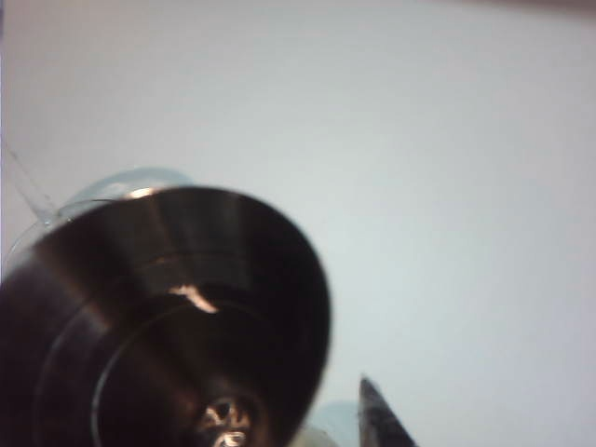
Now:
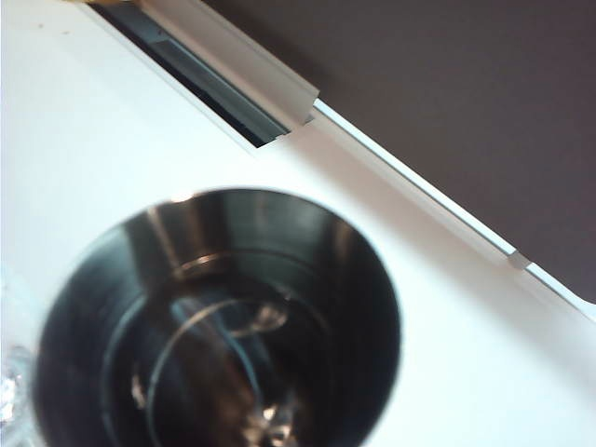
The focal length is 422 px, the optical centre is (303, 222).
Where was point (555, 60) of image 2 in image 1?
out of view
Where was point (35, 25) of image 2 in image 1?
out of view
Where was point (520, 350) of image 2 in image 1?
out of view
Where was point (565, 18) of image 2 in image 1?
out of view
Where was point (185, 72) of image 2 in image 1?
out of view
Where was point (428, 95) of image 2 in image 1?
out of view
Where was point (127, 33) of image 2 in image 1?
out of view
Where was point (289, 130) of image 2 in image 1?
out of view
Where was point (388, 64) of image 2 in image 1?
out of view
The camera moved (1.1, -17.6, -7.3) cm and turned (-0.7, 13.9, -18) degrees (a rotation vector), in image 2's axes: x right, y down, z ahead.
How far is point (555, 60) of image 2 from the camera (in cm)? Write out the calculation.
Match in image 1: out of view, so can't triangulate
Estimated depth ~ 38.1 cm
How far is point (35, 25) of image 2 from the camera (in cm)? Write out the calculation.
Match in image 1: out of view, so can't triangulate
Estimated depth ~ 53.4 cm
